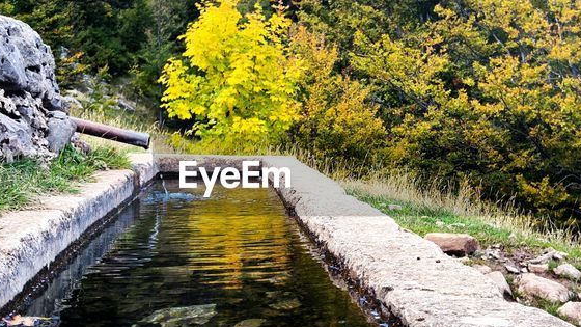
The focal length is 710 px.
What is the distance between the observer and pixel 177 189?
1146 cm

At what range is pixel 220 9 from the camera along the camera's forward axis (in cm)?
1464

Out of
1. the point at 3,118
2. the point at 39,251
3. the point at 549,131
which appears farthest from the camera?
the point at 549,131

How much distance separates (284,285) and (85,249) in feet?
7.36

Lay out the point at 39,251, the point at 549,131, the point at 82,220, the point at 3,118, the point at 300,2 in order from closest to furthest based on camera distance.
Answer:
1. the point at 39,251
2. the point at 82,220
3. the point at 3,118
4. the point at 549,131
5. the point at 300,2

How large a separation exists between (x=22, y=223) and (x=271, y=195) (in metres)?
5.49

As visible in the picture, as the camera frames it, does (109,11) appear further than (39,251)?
Yes

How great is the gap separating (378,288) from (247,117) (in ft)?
35.9

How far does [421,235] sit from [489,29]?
1217cm

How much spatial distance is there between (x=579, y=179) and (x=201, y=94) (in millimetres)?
8028

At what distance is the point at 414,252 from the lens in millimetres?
4833

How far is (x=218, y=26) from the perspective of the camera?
14.3 m

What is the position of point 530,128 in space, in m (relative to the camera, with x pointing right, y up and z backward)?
(4.95, 0.73, -14.32)

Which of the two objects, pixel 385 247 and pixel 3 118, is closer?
pixel 385 247

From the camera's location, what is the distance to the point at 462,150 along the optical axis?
50.8 feet

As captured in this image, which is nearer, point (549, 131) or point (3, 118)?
point (3, 118)

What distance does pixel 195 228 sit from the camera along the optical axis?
7.23 m

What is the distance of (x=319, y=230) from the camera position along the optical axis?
6176 mm

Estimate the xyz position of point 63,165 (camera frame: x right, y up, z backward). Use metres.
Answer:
(-2.63, -0.03, -8.61)

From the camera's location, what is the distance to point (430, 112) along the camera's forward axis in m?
15.3

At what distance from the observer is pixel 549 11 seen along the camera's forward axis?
17696 millimetres

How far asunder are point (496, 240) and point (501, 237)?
0.87ft

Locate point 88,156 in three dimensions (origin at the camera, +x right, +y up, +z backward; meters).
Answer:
(-2.68, 0.09, -9.85)
